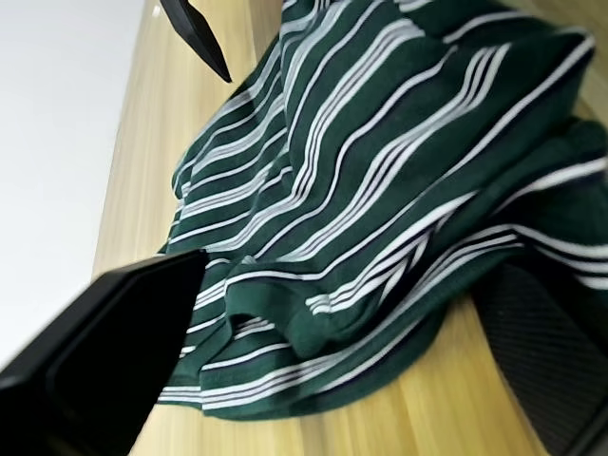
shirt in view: Y
